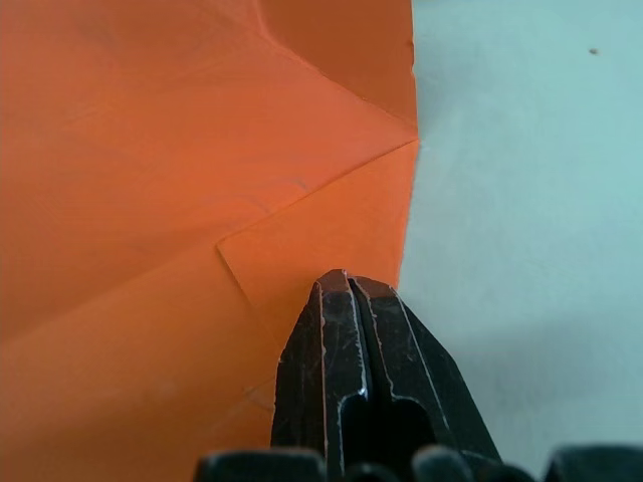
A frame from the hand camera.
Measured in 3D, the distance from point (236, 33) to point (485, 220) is 10.6 centimetres.
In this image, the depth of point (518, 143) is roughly 13.2 centimetres.
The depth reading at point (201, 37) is 13.7 centimetres.
